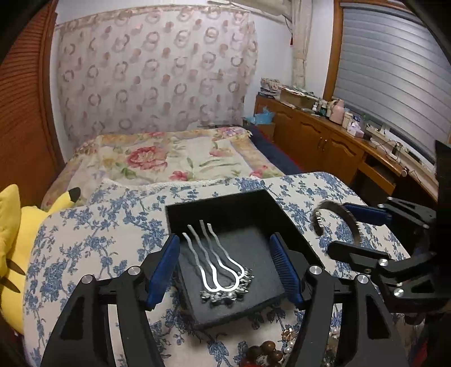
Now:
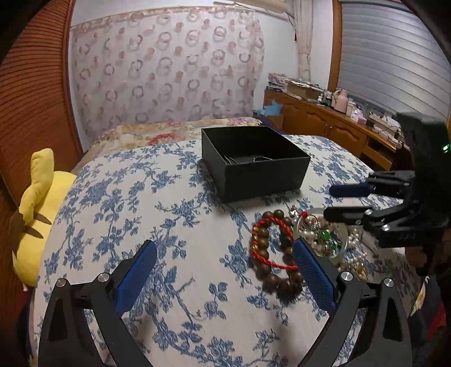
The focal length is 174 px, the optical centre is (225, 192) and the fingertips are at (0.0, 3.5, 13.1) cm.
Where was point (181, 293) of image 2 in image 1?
out of view
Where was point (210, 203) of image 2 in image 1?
[182, 328]
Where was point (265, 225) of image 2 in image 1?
[252, 358]
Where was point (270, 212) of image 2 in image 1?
[258, 346]
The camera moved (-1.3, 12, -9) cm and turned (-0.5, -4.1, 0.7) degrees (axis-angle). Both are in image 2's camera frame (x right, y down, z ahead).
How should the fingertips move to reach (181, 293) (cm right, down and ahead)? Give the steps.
In image 1: out of view, so can't triangulate
Estimated depth ≈ 13.0 cm
Right of the camera ≈ -3.8 cm
Down from the camera ≈ 8.9 cm
Offset = (right, down, depth) - fingertips = (-3.8, 8.9, 13.0) - (0.0, 3.5, 13.1) = (-3.8, 5.4, -0.1) cm
Would closing now pinch that exact spot? no
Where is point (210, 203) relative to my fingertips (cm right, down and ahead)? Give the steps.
In image 1: (182, 328)
Lens distortion: too large to triangulate
Estimated depth ≈ 22.3 cm
Right of the camera = (x - centre x) × depth / focal length = (210 - 225) × 22.3 / 174 = -1.9 cm
Down from the camera = (y - centre y) × depth / focal length = (203 - 192) × 22.3 / 174 = 1.4 cm
Offset = (right, down, depth) - fingertips = (-1.9, 1.4, 22.3) - (0.0, 3.5, 13.1) = (-1.9, -2.1, 9.2) cm
Would closing now pinch that exact spot? no
